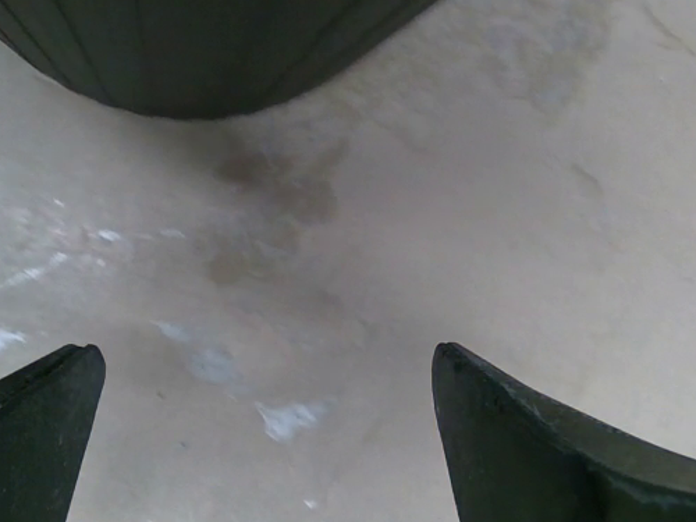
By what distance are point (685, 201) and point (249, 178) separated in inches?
7.81

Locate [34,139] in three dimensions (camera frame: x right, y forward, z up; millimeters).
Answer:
(-111, 202, 43)

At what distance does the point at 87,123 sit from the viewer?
207 mm

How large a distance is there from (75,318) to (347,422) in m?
0.110

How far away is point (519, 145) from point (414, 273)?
0.236 feet

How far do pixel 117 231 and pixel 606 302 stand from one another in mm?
206

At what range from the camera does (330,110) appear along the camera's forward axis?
0.770 ft

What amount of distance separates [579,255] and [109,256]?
0.637 ft

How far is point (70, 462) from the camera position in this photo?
12.4cm

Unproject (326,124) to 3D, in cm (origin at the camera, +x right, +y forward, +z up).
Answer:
(-0.9, 23.4, 5.3)

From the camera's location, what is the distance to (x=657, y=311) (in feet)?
0.916

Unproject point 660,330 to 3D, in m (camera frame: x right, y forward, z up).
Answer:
(0.138, 0.280, -0.031)

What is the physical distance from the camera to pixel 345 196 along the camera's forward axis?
236 millimetres

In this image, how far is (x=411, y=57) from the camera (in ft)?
0.803

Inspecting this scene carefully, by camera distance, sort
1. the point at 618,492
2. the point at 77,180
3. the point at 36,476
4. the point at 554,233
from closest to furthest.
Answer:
the point at 618,492 → the point at 36,476 → the point at 77,180 → the point at 554,233

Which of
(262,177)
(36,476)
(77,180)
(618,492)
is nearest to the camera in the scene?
(618,492)

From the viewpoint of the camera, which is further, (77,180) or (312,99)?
(312,99)

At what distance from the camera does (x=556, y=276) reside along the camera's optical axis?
0.264 meters

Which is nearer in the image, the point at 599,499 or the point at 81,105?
the point at 599,499

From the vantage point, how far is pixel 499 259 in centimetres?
25.6

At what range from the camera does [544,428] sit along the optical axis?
9.4 centimetres

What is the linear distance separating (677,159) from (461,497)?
22.0cm

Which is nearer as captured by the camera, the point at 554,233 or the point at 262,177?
the point at 262,177
